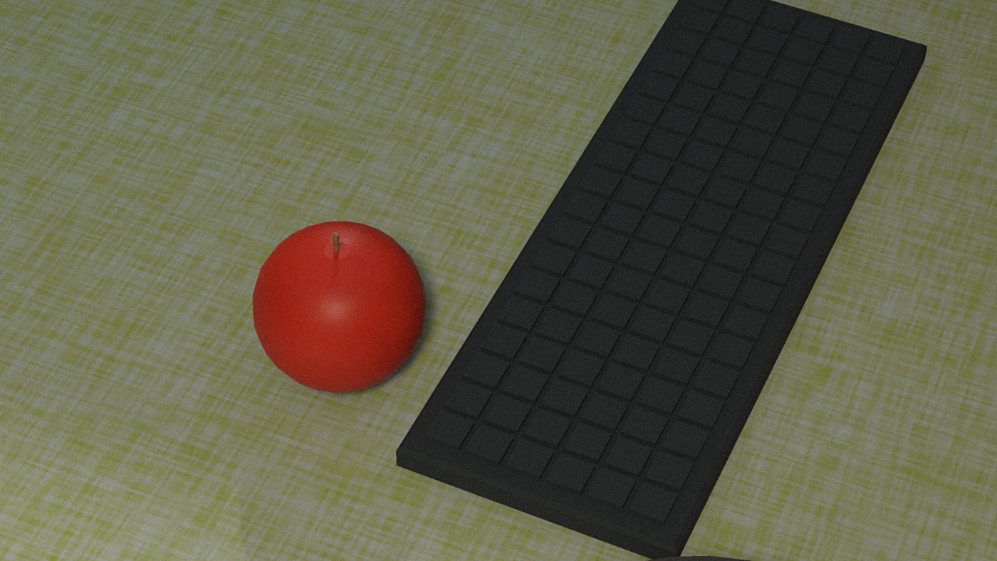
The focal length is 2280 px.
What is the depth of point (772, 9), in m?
1.187
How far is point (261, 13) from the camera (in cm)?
120.5
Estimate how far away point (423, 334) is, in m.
1.048
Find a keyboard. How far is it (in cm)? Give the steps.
Pixel: (666, 274)
Edges: (551, 201), (795, 321)
Span in the image = √((795 - 551)² + (321 - 201)²) = 272 px
Physical span ≈ 13.3 cm
Depth = focal length · physical span / span in the image = 2280 · 13.3 / 272 = 111.5 cm
